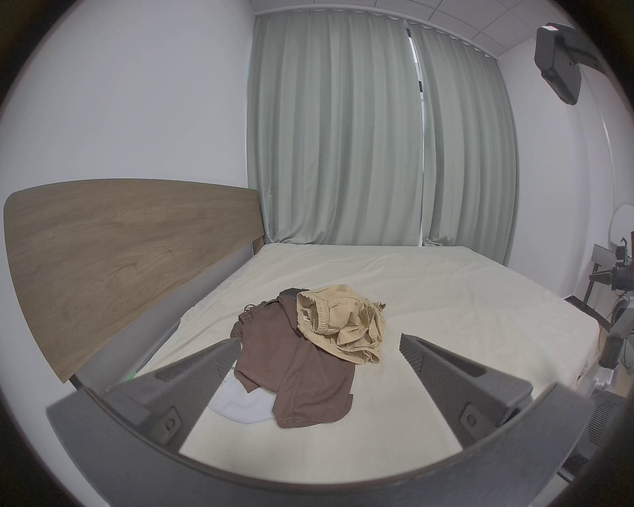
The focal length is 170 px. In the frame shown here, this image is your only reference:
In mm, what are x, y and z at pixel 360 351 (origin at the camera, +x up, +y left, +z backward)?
(-248, -111, -392)

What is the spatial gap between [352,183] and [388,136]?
53.1 cm

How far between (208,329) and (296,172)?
127.0 cm

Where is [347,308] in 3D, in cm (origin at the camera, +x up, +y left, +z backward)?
(-13.8, -7.8, -41.8)

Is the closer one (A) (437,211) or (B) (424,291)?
(B) (424,291)

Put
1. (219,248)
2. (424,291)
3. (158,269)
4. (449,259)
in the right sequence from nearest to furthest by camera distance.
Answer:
(158,269) < (424,291) < (219,248) < (449,259)

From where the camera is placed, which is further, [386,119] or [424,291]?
[386,119]

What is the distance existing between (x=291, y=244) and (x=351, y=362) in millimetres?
1164

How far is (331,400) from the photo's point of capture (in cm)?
26.3

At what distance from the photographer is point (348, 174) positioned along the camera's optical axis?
1.308m

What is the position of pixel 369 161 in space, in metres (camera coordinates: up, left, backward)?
(0.757, -0.431, -1.272)

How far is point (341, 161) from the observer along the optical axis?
4.293ft

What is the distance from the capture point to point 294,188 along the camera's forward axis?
1.381 meters

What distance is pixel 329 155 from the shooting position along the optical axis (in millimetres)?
1264

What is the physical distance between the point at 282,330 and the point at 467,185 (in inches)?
77.45

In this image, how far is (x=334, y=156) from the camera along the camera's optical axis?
4.175ft

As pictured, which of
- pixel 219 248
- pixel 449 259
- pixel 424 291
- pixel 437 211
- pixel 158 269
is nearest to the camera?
pixel 158 269

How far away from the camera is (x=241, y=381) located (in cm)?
27.7

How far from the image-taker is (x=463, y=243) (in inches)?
57.10

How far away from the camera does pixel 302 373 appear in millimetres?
311

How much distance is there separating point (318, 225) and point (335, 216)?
0.176 m

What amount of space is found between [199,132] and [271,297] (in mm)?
926

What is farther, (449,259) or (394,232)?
(394,232)
